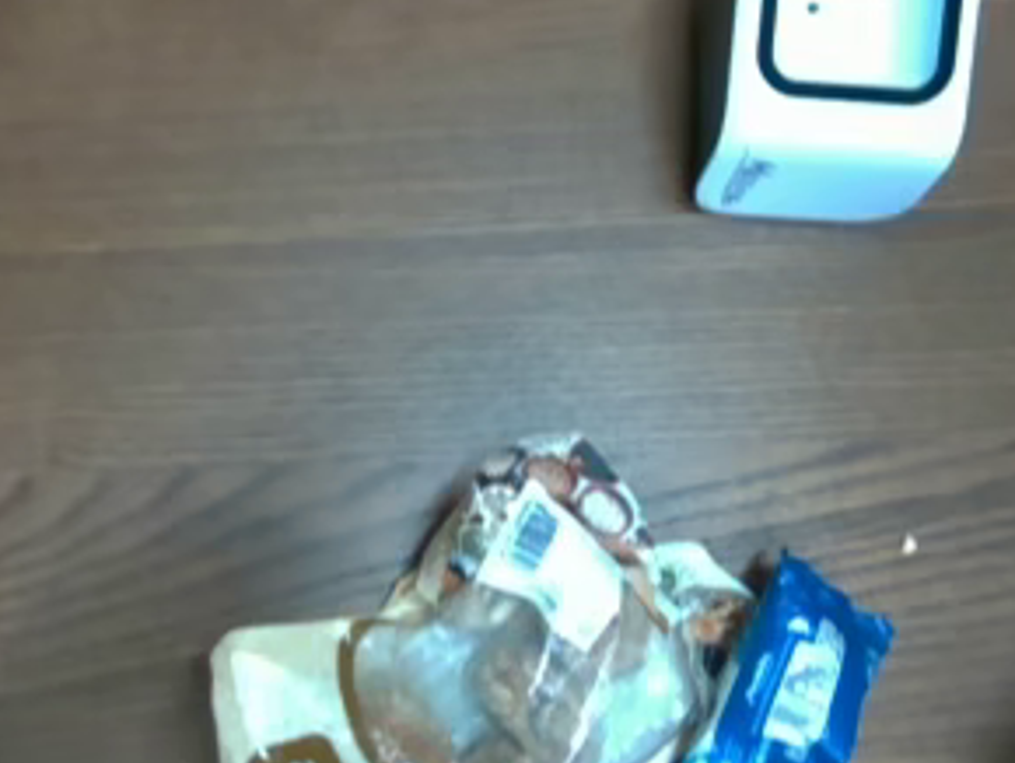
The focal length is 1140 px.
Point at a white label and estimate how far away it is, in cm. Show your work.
Pixel: (547, 565)
Opposite edges: (503, 529), (618, 609)
Apparent size = √((618 − 503)² + (609 − 529)²) = 140 px
Physical size ≈ 4.9 cm
Distance = focal length × physical size ÷ apparent size = 1140 × 4.9 ÷ 140 = 39.9 cm
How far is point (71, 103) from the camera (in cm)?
47.0
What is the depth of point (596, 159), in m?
0.473
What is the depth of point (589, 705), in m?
0.389
